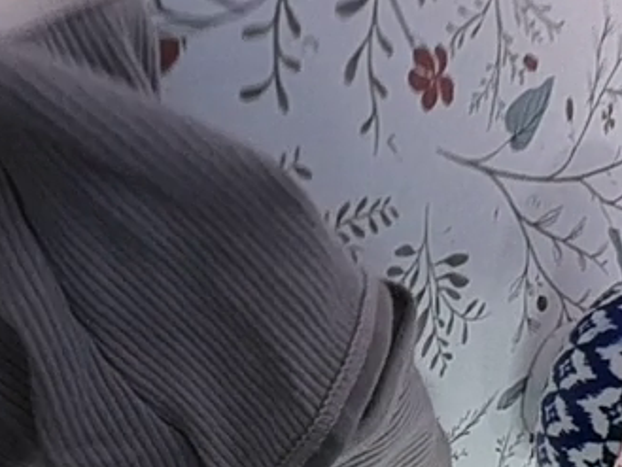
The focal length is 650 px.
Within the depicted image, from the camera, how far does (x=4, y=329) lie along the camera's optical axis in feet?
0.306

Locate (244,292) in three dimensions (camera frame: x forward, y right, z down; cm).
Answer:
(10.1, -1.0, 0.9)

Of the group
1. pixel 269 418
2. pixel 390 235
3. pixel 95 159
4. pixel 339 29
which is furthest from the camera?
pixel 390 235

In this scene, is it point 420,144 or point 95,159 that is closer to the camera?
point 95,159

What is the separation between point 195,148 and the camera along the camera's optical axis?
90 mm

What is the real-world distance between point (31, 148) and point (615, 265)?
0.831ft

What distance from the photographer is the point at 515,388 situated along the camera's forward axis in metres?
0.228

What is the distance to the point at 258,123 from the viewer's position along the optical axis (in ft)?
0.457

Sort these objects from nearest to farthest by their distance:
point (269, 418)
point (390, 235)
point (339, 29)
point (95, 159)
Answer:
point (95, 159) < point (269, 418) < point (339, 29) < point (390, 235)

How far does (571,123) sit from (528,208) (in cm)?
3.9

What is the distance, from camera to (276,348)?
10.4cm

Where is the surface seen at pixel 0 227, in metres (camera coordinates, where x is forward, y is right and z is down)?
(0.087, -0.046, 0.000)

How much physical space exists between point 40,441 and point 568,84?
0.659 feet

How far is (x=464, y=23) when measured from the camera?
0.175 metres

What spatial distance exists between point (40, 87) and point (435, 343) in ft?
0.482

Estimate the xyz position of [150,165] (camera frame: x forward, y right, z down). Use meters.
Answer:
(0.087, -0.022, -0.009)

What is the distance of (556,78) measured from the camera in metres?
0.209

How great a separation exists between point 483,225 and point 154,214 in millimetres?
129

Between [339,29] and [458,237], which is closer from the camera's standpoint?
[339,29]

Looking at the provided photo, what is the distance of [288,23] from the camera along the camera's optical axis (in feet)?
0.455

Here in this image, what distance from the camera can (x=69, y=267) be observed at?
0.093 meters

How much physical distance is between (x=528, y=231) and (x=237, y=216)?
0.144 m

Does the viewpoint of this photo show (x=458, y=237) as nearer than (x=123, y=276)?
No
